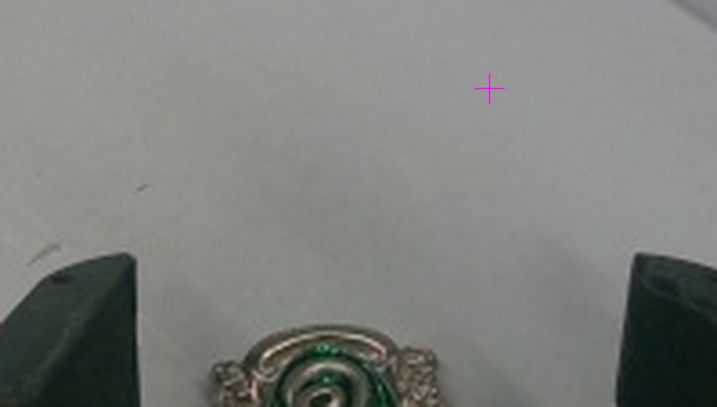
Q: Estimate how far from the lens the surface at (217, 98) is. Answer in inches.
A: 5.6 inches
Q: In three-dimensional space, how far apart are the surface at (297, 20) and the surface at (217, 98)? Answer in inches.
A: 0.9 inches
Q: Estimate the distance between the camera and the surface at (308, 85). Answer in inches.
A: 5.8 inches
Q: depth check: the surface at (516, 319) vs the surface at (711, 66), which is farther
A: the surface at (711, 66)
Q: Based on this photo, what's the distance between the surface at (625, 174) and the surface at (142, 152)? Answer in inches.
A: 3.4 inches
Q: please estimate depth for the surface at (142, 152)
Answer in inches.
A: 5.3 inches
